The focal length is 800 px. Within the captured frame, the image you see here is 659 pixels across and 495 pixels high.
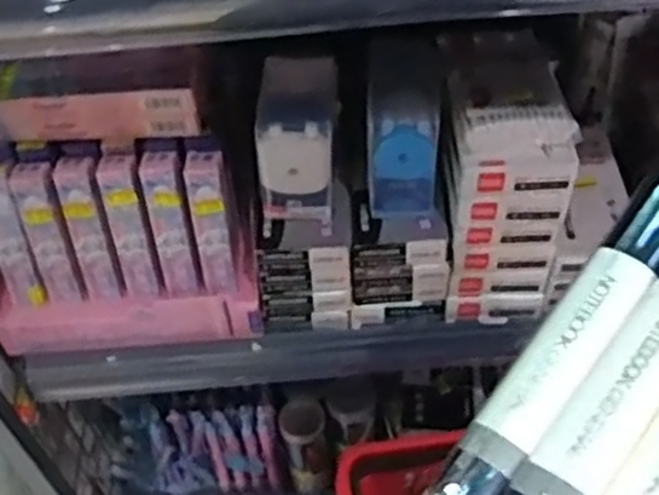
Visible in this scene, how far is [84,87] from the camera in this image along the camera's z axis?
55.0 centimetres

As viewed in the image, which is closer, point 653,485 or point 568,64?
point 653,485

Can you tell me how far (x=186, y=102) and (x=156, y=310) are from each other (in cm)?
17.5

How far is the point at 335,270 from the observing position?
0.610 meters

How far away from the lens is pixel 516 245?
604 millimetres

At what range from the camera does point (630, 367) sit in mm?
212

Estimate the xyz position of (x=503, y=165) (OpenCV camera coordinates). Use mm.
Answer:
(118, -56, 545)

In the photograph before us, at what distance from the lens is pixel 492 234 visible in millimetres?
592

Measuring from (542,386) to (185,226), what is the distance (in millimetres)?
417

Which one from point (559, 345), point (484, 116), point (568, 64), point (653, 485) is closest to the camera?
point (653, 485)

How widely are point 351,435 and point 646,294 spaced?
69.1cm

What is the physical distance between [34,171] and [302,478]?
490mm

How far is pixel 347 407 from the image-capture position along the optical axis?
0.866 m

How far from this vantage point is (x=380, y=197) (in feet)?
1.993

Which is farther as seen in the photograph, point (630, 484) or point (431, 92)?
point (431, 92)

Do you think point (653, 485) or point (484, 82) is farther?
point (484, 82)

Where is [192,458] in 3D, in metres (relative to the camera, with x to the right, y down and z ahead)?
(-0.148, 0.229, 0.869)

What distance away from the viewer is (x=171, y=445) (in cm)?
85.7

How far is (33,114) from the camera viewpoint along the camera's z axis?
55.8cm

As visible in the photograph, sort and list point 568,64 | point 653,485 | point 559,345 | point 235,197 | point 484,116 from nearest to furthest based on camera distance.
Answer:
1. point 653,485
2. point 559,345
3. point 484,116
4. point 235,197
5. point 568,64

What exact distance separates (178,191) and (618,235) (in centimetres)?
39.2

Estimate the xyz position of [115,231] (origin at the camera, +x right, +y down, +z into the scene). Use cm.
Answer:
(-16.0, -1.2, 59.5)

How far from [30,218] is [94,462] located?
40.9 cm
